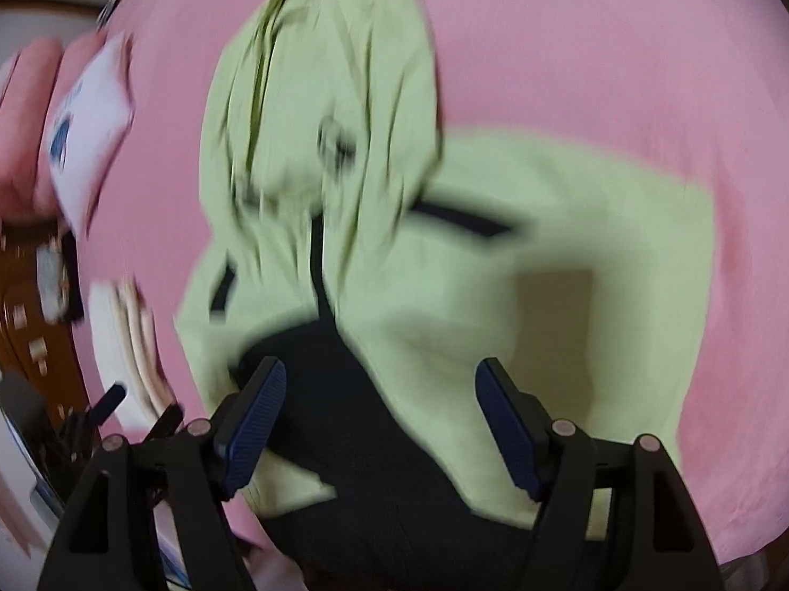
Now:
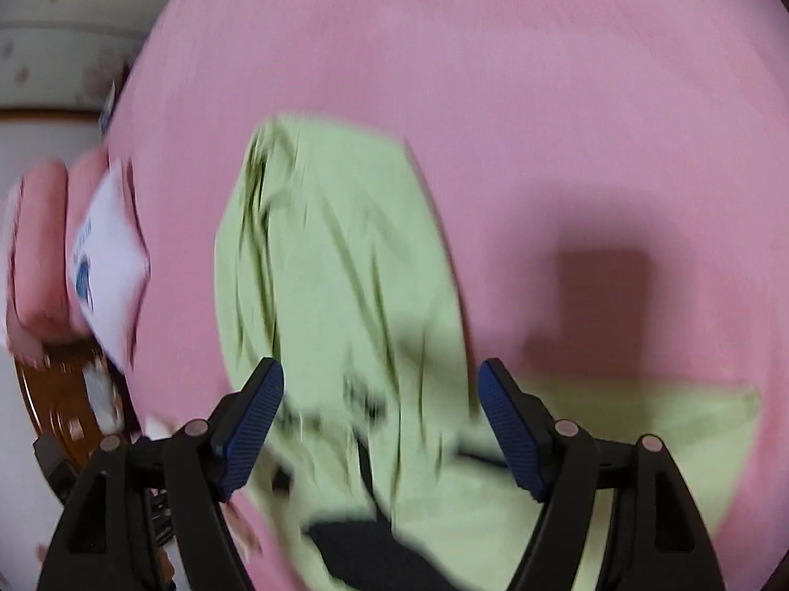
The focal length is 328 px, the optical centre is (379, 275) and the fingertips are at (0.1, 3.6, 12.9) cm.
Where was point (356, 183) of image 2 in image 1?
out of view
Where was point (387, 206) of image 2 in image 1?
[388, 1]
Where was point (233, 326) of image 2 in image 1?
[217, 122]
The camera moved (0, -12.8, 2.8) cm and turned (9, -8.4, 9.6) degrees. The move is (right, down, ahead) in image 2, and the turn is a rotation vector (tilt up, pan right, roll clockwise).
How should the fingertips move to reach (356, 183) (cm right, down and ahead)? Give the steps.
In image 1: out of view, so can't triangulate
Depth ≈ 18.7 cm
Right of the camera ≈ -1.3 cm
Down from the camera ≈ -5.4 cm
From the fingertips = (right, down, depth) − fingertips = (-1.3, -5.4, 18.7) − (0.1, 3.6, 12.9) = (-1.4, -9.0, 5.8) cm
Is that point where the fingertips would close? no
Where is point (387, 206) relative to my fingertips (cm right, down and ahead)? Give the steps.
In image 1: (388, 1)
Lens distortion: too large to triangulate
Depth ≈ 17.5 cm
Right of the camera = (x − centre x) × depth / focal length = (387 − 379) × 17.5 / 328 = 0.4 cm
Down from the camera = (y − centre y) × depth / focal length = (206 − 275) × 17.5 / 328 = -3.7 cm
From the fingertips = (right, down, depth) − fingertips = (0.4, -3.7, 17.5) − (0.1, 3.6, 12.9) = (0.3, -7.3, 4.6) cm
Is that point where the fingertips would close? no
